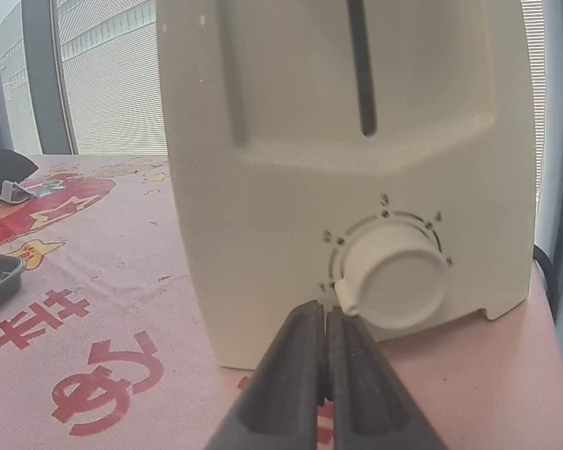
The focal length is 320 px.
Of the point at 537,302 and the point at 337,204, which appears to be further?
the point at 537,302

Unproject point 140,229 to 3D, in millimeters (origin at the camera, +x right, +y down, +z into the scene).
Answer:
(-116, 7, 262)

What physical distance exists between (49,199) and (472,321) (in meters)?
0.466

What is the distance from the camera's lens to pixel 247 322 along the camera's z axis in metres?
0.108

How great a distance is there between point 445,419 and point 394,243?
0.059 m

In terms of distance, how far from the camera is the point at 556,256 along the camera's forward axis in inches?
17.75

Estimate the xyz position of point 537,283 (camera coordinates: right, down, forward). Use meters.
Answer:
(0.117, 0.034, 0.125)

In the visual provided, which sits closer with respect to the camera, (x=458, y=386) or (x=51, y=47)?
(x=458, y=386)

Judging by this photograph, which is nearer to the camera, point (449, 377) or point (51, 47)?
point (449, 377)

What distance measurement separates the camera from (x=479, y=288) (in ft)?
0.343

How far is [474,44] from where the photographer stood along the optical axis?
0.074 metres

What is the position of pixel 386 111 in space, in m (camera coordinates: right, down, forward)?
(0.030, -0.032, 0.084)

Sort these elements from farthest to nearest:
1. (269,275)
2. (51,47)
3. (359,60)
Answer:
(51,47), (269,275), (359,60)

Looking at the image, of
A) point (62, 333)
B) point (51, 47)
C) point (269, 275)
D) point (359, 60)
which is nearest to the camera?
point (359, 60)

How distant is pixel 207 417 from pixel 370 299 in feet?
0.228

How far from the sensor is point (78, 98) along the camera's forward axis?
4.454 ft

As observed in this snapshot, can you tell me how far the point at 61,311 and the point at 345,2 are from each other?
0.202 metres

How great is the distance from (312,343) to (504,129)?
8.5 cm

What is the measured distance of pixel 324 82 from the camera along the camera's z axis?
0.265 ft

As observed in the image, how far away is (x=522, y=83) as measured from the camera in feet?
0.257

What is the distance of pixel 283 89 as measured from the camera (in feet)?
0.268

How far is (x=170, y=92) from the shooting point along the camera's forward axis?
0.081 meters
